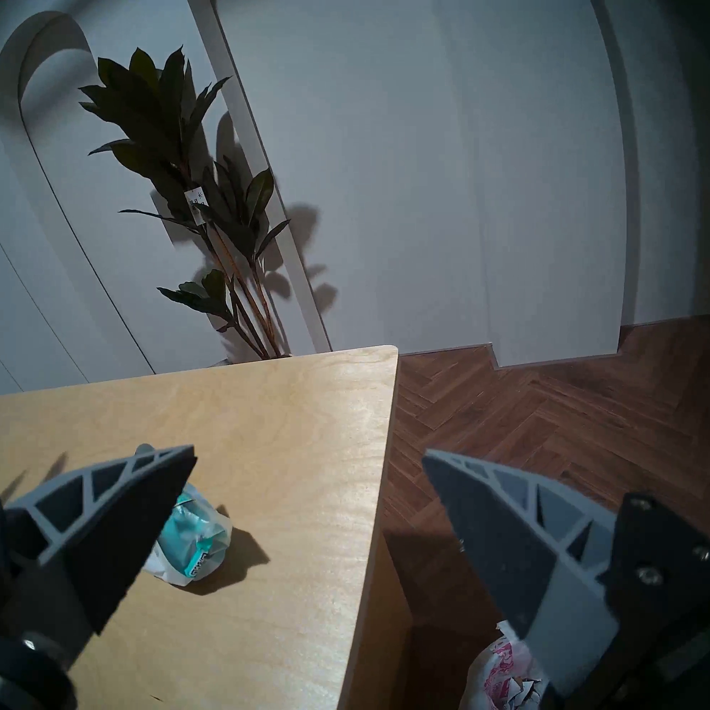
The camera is 24.1 centimeters above the table.
